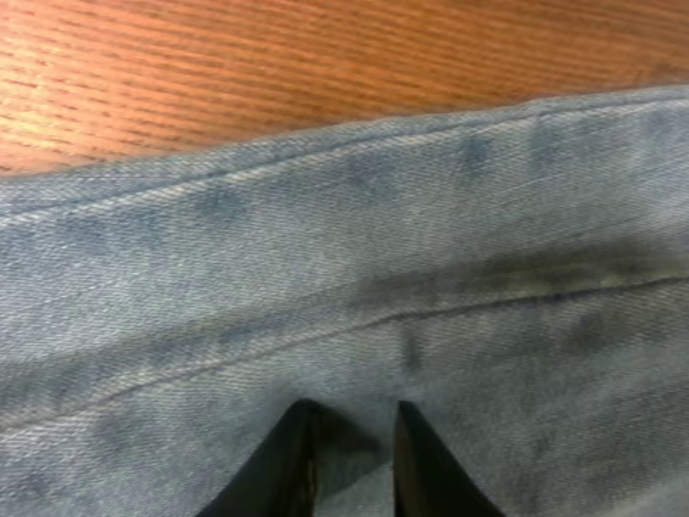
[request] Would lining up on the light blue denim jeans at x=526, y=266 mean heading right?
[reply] yes
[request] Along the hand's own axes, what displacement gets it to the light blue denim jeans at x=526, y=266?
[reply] right: 0.038 meters, up: 0.025 meters, forward: 0.021 meters
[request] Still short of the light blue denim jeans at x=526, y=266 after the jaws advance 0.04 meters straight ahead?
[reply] no
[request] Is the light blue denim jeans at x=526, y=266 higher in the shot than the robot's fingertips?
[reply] yes
